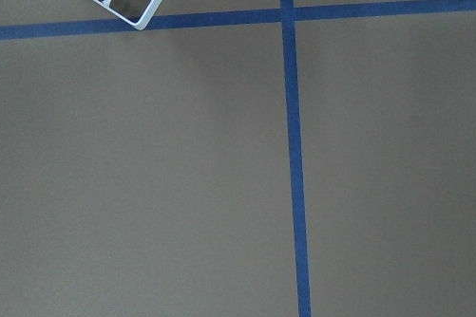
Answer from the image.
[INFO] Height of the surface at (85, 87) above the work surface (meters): 0.00
